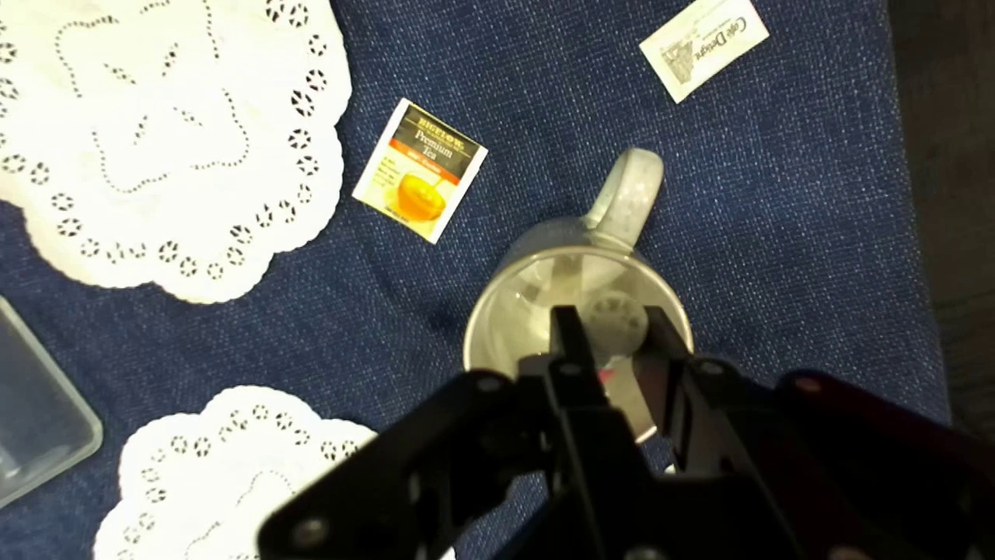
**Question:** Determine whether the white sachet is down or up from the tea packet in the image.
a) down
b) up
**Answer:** b

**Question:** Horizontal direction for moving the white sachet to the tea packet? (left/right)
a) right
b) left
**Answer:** b

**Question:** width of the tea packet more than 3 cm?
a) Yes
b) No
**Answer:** a

